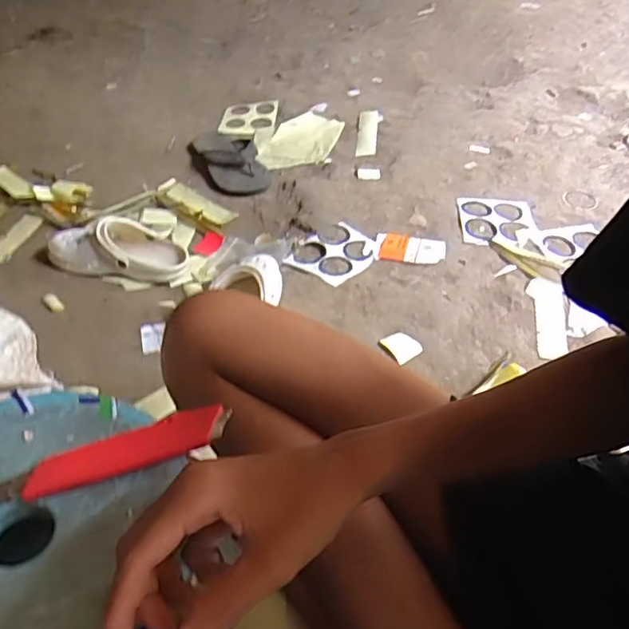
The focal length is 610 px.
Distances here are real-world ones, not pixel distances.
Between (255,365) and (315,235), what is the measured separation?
1.877 feet

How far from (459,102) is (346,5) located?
2.468 feet

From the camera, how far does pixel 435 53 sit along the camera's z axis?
165.1cm

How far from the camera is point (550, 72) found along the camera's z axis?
1.584 meters

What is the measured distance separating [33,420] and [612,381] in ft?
1.302

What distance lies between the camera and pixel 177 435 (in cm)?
42.7

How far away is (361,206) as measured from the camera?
3.650ft

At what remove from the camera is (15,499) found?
40.0cm

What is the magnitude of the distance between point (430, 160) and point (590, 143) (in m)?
0.370

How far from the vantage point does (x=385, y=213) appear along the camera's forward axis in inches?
43.50

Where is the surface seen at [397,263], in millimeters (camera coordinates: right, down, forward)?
(138, -84, 1006)

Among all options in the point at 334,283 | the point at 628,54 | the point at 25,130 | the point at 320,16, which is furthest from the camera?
the point at 320,16

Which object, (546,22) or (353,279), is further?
(546,22)

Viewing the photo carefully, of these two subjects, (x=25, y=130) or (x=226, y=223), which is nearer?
(x=226, y=223)

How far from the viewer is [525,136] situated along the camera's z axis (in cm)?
131.6

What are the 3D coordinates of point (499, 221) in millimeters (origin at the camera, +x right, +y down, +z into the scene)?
(331, -167, 1087)

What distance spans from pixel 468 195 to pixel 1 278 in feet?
2.719

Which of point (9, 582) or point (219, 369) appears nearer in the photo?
point (9, 582)

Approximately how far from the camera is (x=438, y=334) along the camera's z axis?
0.880 metres

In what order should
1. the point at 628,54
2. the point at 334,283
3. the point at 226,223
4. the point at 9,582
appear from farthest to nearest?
the point at 628,54 → the point at 226,223 → the point at 334,283 → the point at 9,582

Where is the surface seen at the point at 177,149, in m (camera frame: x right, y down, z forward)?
(-0.305, -0.367, 1.352)

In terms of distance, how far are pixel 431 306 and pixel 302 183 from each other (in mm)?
411

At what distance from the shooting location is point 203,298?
22.24 inches
